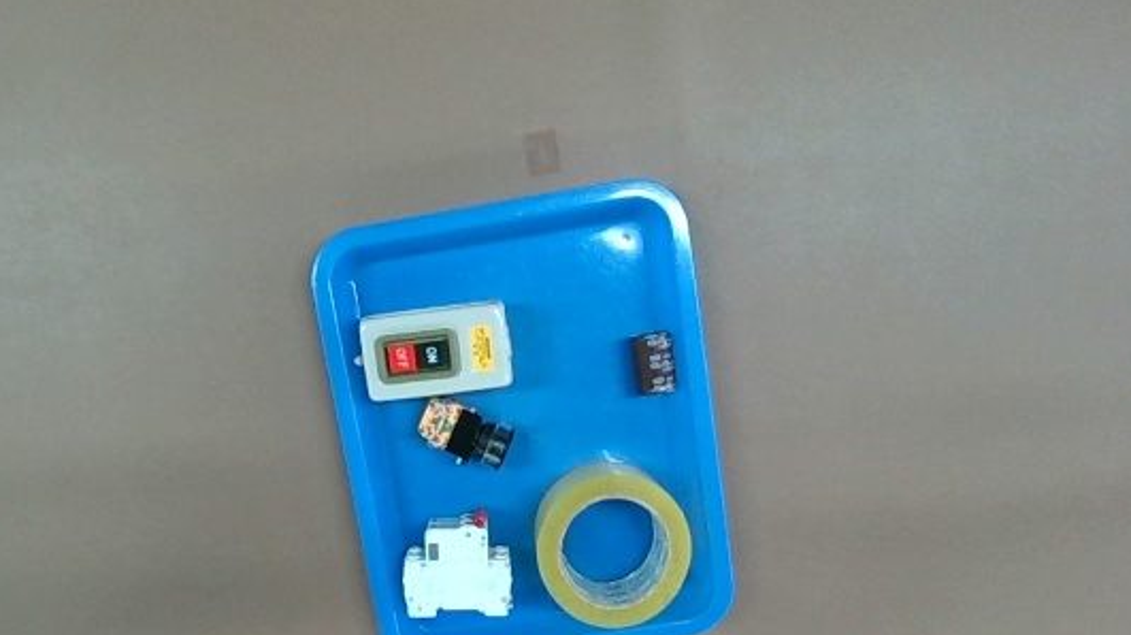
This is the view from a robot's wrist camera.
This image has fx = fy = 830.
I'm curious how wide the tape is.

I'd estimate 0.118 m.

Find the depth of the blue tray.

The depth is 0.594 m.

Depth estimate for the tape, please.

It's 0.601 m away.

